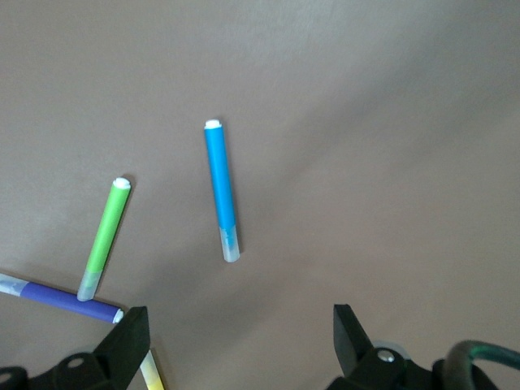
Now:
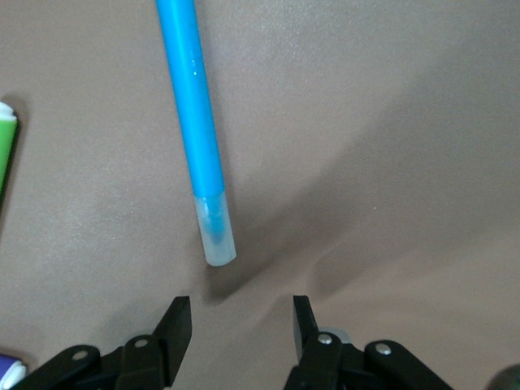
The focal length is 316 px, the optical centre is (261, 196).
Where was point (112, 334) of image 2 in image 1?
[170, 296]
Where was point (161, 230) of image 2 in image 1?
[200, 242]
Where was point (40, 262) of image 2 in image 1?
[134, 257]
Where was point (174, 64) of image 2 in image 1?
[213, 166]
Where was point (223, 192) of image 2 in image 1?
[234, 226]
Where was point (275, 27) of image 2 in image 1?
[263, 145]
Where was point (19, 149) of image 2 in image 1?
[129, 200]
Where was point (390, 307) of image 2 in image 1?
[321, 286]
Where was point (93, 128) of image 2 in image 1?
[168, 190]
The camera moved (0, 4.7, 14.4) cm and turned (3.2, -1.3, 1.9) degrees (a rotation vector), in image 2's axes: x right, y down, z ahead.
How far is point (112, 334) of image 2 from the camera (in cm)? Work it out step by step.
In image 1: (170, 296)
Lens distortion: small
Corrected for the turn = (170, 296) rotated by (-3.2, 1.3, -1.9) degrees = (180, 318)
Disparity in x = 180 - 112 = 68 px
Pixels from centre = 180 - 261 = -81 px
Depth = (focal length × move right - pixels from centre × move ahead) / disparity = (316 × 0 - (-81) × 14.4) / 68 = (0 - (-1166.4)) / 68 = 1166.4 / 68 = 17.2 cm
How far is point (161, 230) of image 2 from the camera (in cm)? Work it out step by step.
In image 1: (200, 242)
Lens distortion: small
Corrected for the turn = (200, 242) rotated by (-3.2, 1.3, -1.9) degrees = (209, 262)
Disparity in x = 209 - 161 = 48 px
Pixels from centre = 209 - 261 = -52 px
Depth = (focal length × move right - pixels from centre × move ahead) / disparity = (316 × 0 - (-52) × 14.4) / 48 = (0 - (-748.8)) / 48 = 748.8 / 48 = 15.6 cm
